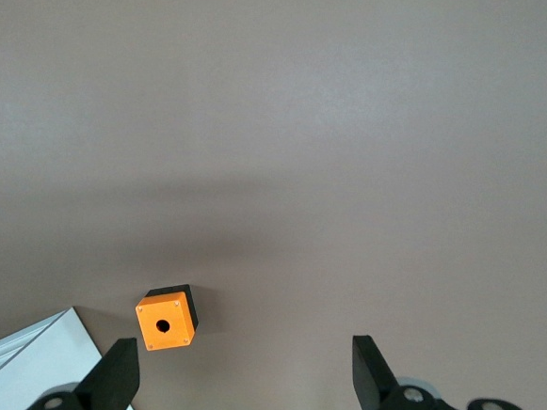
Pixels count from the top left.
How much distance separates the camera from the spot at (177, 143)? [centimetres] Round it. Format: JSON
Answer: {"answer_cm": 57}
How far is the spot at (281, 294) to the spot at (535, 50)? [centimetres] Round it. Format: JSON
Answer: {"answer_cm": 53}
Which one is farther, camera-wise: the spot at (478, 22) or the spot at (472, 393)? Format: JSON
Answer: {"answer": "spot at (472, 393)"}
